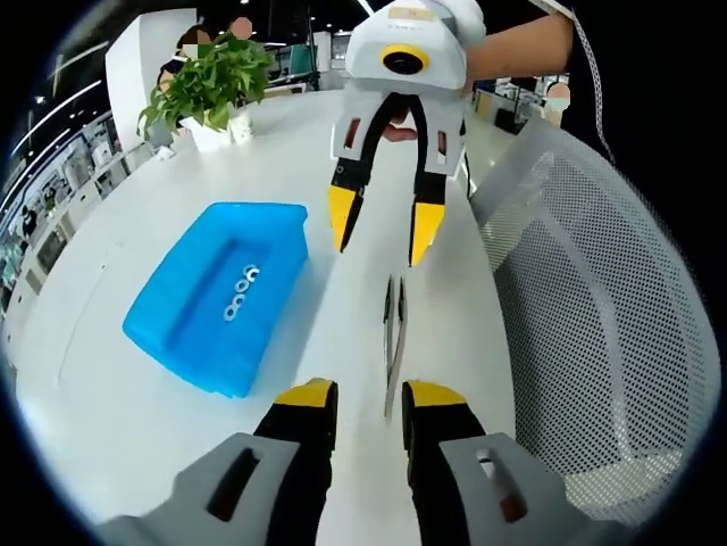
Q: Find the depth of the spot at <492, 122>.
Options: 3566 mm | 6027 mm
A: 3566 mm
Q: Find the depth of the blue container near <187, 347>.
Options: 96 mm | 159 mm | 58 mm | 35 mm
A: 159 mm
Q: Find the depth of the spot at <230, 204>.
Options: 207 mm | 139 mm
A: 207 mm
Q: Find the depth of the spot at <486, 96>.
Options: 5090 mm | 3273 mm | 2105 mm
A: 3273 mm
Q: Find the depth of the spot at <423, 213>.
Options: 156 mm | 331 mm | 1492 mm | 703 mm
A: 156 mm
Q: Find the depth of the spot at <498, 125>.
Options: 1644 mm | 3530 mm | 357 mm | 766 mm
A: 3530 mm
